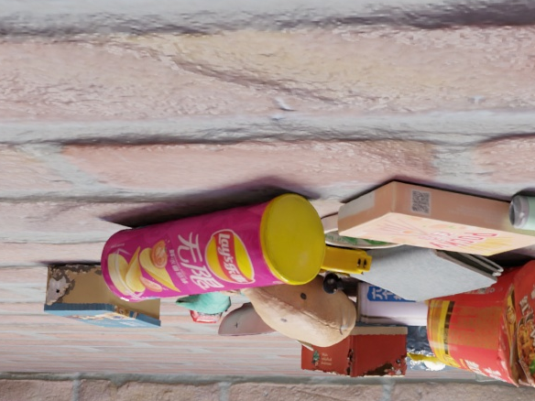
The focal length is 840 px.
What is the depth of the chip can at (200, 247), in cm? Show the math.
Opposite edges: (100, 259), (324, 235)
Real span parallel to the image plane ≈ 19.2 cm
Span in pixels = √((324 - 100)² + (259 - 235)²) = 225 px
Distance from the camera = focal length × real span / span in pixels = 840 × 19.2 / 225 = 71.7 cm
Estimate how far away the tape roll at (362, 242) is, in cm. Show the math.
Opposite edges: (326, 215), (390, 248)
Real span parallel to the image plane ≈ 6.4 cm
Span in pixels = √((390 - 326)² + (248 - 215)²) = 72 px
Distance from the camera = focal length × real span / span in pixels = 840 × 6.4 / 72 = 74.7 cm
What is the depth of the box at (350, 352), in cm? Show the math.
Opposite edges: (301, 351), (407, 351)
Real span parallel to the image plane ≈ 13.6 cm
Span in pixels = 407 - 301 = 106 px
Distance from the camera = focal length × real span / span in pixels = 840 × 13.6 / 106 = 107.8 cm
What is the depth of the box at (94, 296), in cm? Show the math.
Opposite edges: (45, 290), (160, 301)
Real span parallel to the image plane ≈ 14.2 cm
Span in pixels = √((160 - 45)² + (301 - 290)²) = 116 px
Distance from the camera = focal length × real span / span in pixels = 840 × 14.2 / 116 = 102.8 cm
